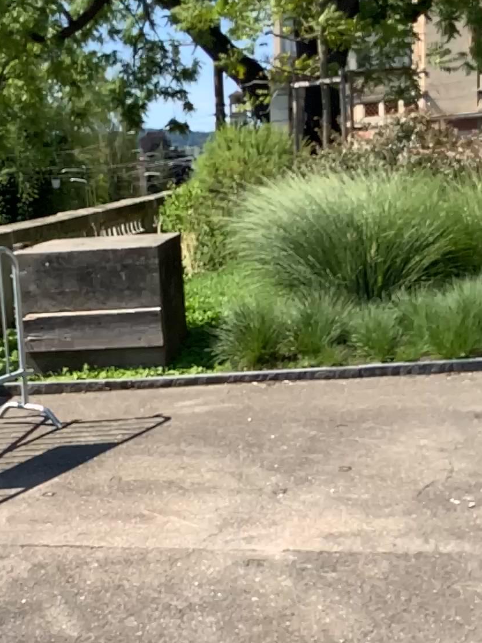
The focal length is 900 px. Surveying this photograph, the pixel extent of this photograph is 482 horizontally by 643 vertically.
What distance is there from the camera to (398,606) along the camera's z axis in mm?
2945

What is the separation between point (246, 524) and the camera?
3.70 metres

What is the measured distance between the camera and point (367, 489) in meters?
3.95

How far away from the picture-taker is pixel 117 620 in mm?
2991

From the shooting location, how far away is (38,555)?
3557mm

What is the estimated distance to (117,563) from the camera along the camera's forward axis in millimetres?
3440
